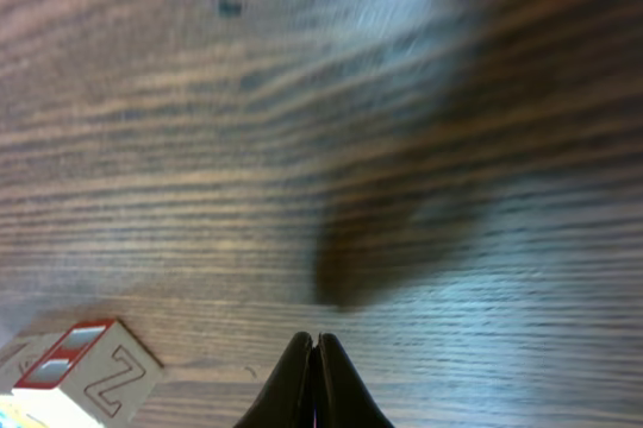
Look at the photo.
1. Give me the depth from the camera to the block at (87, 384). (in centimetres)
about 13.1 cm
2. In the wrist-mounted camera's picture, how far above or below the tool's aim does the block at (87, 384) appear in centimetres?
3.7 cm down
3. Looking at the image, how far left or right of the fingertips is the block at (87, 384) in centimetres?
7.7 cm to the left
